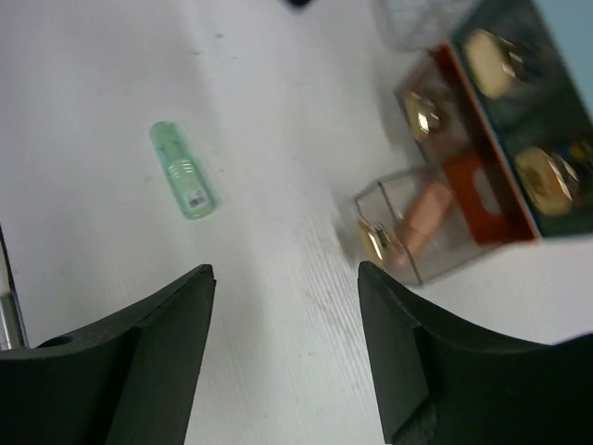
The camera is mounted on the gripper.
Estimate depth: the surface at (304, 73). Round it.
33 cm.
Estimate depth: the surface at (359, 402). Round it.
30 cm.
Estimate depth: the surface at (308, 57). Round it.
33 cm.
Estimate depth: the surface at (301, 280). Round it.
31 cm.
